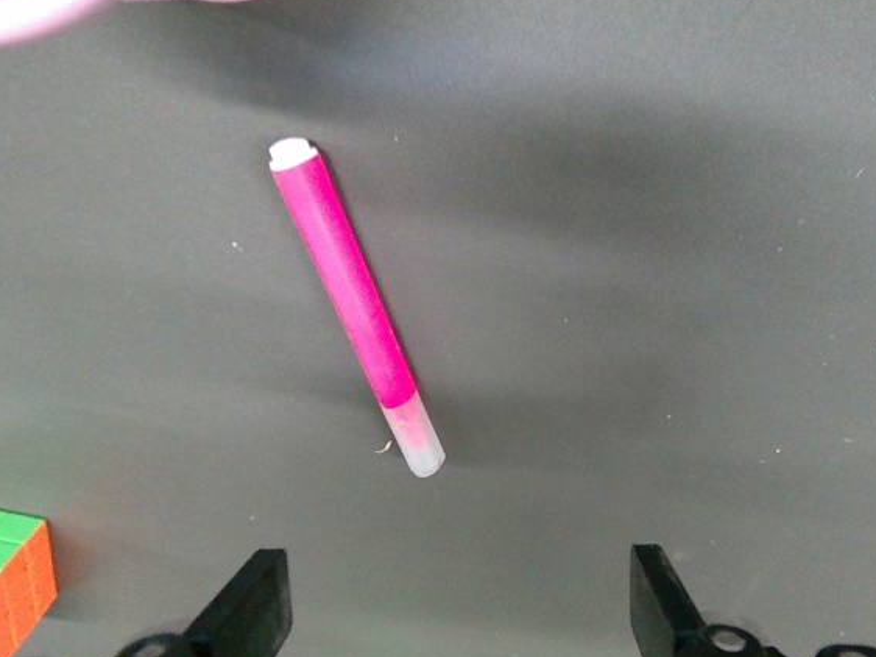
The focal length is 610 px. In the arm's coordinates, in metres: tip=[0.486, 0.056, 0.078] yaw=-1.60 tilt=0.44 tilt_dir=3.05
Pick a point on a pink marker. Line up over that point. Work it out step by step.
Pink marker: pixel (300, 172)
Where the gripper would land: (479, 405)
Gap right in the picture ≈ -0.050 m
Gap up in the picture ≈ 0.095 m
Picture right, in the arm's axes = (cos(yaw), sin(yaw)) = (cos(-1.60), sin(-1.60)) = (-0.029, -1.000)
Picture up, in the arm's axes = (-sin(yaw), cos(yaw)) = (1.000, -0.029)
Move = gap right * picture right + gap up * picture up = -0.050 * (-0.029, -1.000) + 0.095 * (1.000, -0.029) = (0.096, 0.047) m
New position = tip + move = (0.486, 0.056) + (0.096, 0.047) = (0.582, 0.103) m
Distance to move = sqrt(0.096^2 + 0.047^2) = 0.107 m
Lined up to begin with (within 0.02 m)? 0.107 >= 0.02, so no
